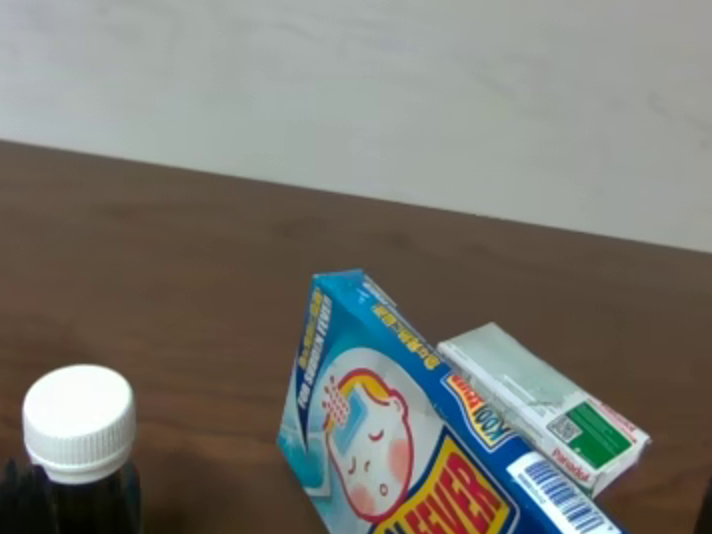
From the camera's view, is it false that the white cap near (67, 439) is to the left of the gripper? -> No
To separate the white cap near (67, 439) from the gripper, is it good advice to move the white cap near (67, 439) toward the camera image's left? -> Yes
